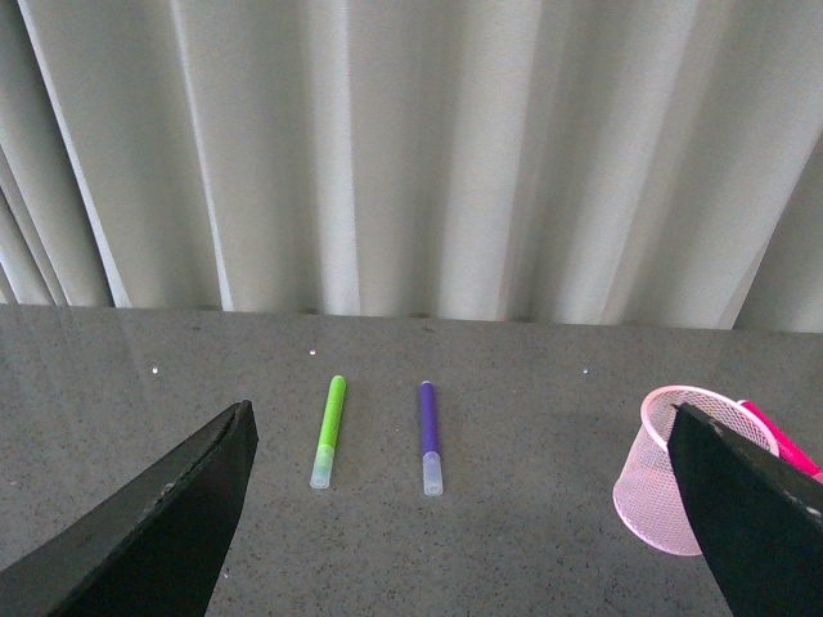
1. Fingertips to the purple marker @ x=430, y=444, what's the distance, in cm? A rough figure will do. Format: JSON
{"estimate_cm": 38}
2. How far off are the gripper fingertips from the lime-green marker @ x=322, y=474, in cm? A rough figure will do. Format: JSON
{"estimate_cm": 36}
